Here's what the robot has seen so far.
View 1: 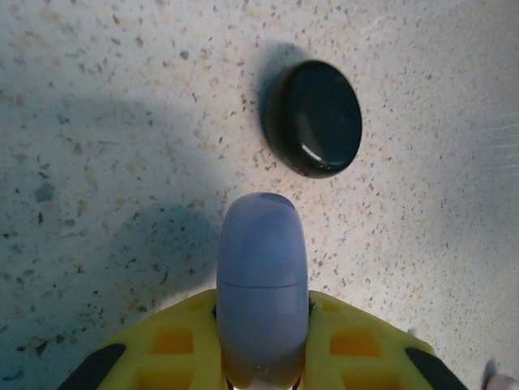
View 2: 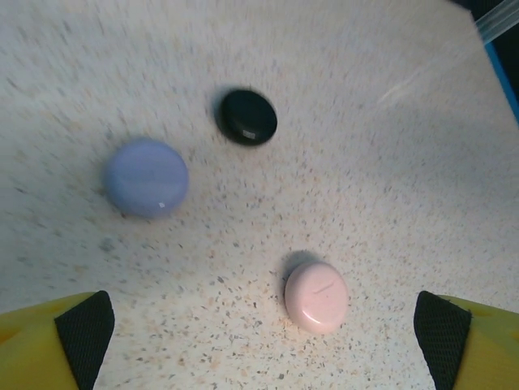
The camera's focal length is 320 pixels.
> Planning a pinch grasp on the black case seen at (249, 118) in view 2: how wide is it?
About 47mm across.
